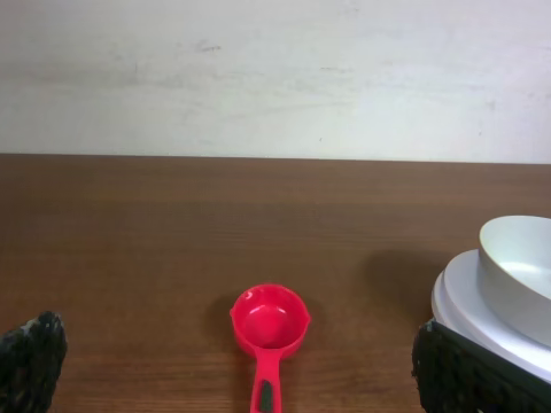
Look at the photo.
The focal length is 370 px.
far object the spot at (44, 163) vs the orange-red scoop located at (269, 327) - the spot at (44, 163)
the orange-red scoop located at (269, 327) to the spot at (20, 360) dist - 23.7 centimetres
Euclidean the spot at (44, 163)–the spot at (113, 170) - 11.6 centimetres
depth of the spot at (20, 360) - 7.4 centimetres
